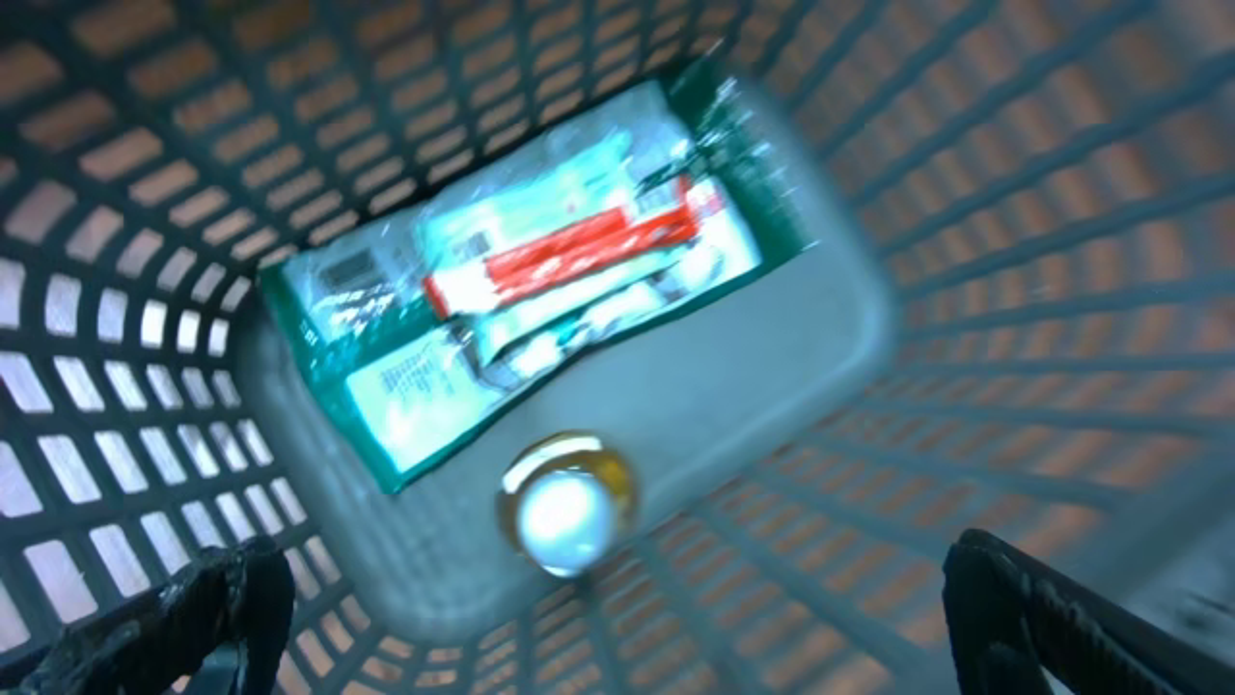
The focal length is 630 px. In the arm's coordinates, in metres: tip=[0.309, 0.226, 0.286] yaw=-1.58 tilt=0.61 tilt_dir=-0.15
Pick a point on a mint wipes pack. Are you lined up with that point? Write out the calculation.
Mint wipes pack: at (614, 224)
Where the gripper would land if lowered straight down: (582, 500)
Offset right in the picture ≈ 0.019 m
Offset up in the picture ≈ 0.137 m
Picture right, in the arm's axes = (cos(yaw), sin(yaw)) = (cos(-1.58), sin(-1.58)) = (-0.009, -1.000)
Picture up, in the arm's axes = (-sin(yaw), cos(yaw)) = (1.000, -0.009)
Move = offset right · picture right + offset up · picture up = 0.019 · (-0.009, -1.000) + 0.137 · (1.000, -0.009) = (0.137, -0.020) m
Target = tip + move = (0.309, 0.226) + (0.137, -0.020) = (0.446, 0.206) m
Length of the move = √(0.137² + (-0.020)²) = 0.138 m
Lined up (within 0.02 m)? 0.138 ≥ 0.02, so no
